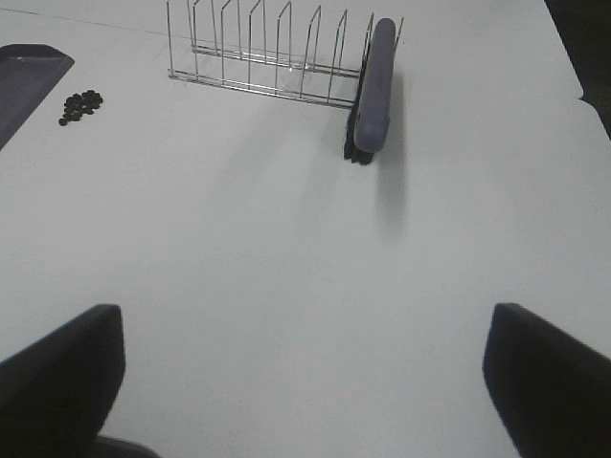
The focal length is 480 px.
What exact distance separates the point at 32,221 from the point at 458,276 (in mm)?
411

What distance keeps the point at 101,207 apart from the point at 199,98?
0.218m

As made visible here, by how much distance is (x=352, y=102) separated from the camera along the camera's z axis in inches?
25.51

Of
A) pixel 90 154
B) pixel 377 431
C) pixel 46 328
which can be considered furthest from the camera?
pixel 90 154

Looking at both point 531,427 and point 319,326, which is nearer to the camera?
point 531,427

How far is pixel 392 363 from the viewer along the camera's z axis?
39.5 centimetres

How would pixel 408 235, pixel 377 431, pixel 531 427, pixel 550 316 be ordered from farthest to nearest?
1. pixel 408 235
2. pixel 550 316
3. pixel 377 431
4. pixel 531 427

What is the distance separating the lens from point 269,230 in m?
0.480

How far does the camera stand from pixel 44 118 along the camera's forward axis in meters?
0.572

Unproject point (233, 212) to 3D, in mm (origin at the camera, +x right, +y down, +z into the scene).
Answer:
(-74, -17, 493)

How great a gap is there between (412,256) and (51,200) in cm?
36.4

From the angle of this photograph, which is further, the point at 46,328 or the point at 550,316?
the point at 550,316

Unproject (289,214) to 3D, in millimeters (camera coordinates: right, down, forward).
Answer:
(-16, -15, 497)

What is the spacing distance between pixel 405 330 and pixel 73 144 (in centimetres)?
41.3

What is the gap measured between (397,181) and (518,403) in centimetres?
45.3

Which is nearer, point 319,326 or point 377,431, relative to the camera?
point 377,431

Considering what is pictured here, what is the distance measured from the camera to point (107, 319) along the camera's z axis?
10.9 cm

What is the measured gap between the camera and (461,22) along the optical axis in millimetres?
847

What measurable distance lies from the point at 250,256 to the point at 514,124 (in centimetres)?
41.5

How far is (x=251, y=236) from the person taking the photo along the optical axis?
1.552ft

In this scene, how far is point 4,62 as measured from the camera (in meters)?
0.640

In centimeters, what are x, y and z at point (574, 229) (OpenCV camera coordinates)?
(28.6, 0.0, 51.5)

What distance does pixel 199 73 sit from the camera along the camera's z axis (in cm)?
67.1
